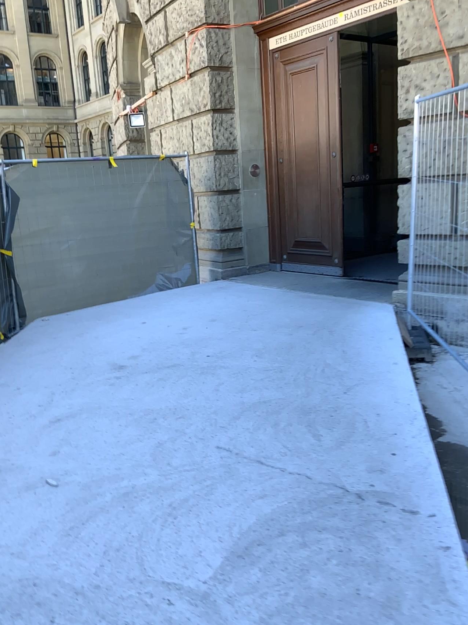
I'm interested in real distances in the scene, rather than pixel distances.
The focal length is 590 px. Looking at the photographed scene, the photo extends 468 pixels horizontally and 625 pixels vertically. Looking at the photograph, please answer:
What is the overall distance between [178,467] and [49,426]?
1057 millimetres

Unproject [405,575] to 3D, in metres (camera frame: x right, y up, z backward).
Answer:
(0.63, -0.96, -2.17)

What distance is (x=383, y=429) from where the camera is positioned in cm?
327

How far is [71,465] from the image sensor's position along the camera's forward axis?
123 inches

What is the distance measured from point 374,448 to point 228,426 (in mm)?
852

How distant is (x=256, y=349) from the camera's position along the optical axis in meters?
4.79

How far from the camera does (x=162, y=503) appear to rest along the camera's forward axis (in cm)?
271

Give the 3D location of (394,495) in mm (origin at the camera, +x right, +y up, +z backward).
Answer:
(716, -819, -2651)

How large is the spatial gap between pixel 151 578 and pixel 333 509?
840mm

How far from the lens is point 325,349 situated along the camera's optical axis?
463 centimetres

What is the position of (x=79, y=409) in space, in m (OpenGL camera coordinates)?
(-1.01, -0.64, -3.84)

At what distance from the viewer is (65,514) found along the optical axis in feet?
8.77

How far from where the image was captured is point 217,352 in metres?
4.81

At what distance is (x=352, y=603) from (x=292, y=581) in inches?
9.1

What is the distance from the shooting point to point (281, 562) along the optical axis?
89.5 inches

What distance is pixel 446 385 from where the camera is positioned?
171 inches
